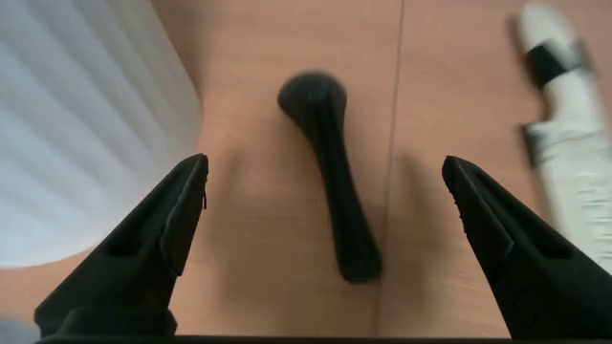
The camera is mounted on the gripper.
- viewer distance to the white-handled utensil at pixel (564, 124): 179 mm
- depth at the black spoon at pixel (329, 172): 165 mm
- the surface at (218, 121) depth (from camera): 200 mm
